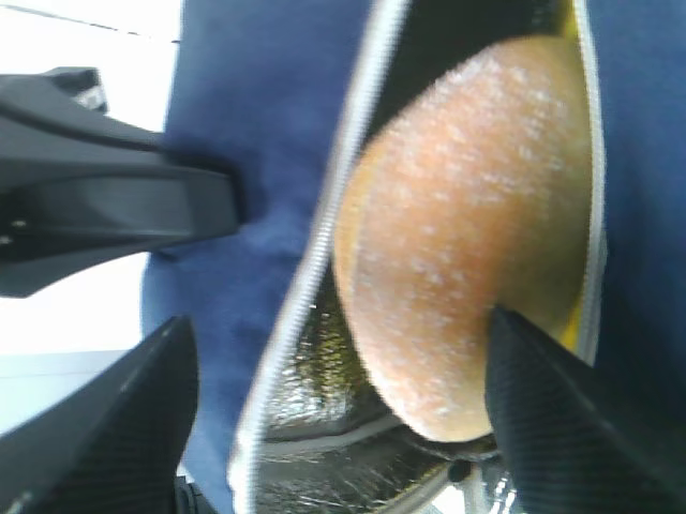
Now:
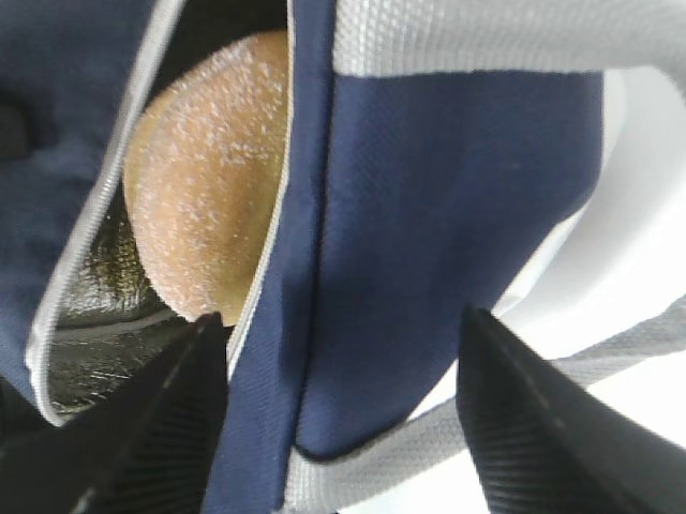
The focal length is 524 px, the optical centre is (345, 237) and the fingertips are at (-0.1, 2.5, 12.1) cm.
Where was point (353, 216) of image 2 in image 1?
out of view
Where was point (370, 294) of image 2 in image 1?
out of view
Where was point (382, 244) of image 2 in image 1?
out of view
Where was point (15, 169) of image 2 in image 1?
[222, 246]
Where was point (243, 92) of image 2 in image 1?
[492, 106]
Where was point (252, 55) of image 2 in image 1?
[496, 61]
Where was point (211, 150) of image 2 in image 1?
[456, 186]
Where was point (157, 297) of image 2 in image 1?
[373, 398]
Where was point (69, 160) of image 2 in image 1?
[276, 233]
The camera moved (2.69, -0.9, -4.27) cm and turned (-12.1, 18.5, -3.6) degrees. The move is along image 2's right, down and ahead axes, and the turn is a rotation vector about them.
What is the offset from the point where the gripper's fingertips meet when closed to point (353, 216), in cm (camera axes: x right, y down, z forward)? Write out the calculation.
In image 1: out of view, so can't triangulate
Depth by eye ~ 10.7 cm
Right of the camera = (x - centre x) * depth / focal length = (353 - 345) * 10.7 / 524 = 0.2 cm
Down from the camera = (y - centre y) * depth / focal length = (216 - 237) * 10.7 / 524 = -0.4 cm
From the fingertips = (right, down, depth) - fingertips = (0.2, -0.4, 10.7) - (-0.1, 2.5, 12.1) = (0.3, -2.9, -1.4) cm
Would the fingertips close on that exact spot? no
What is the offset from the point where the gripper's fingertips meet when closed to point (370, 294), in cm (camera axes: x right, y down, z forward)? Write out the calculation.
In image 1: out of view, so can't triangulate
Depth by eye ~ 11.8 cm
Right of the camera = (x - centre x) * depth / focal length = (370 - 345) * 11.8 / 524 = 0.6 cm
Down from the camera = (y - centre y) * depth / focal length = (294 - 237) * 11.8 / 524 = 1.3 cm
From the fingertips = (right, down, depth) - fingertips = (0.6, 1.3, 11.8) - (-0.1, 2.5, 12.1) = (0.7, -1.2, -0.3) cm
Would the fingertips close on that exact spot? maybe
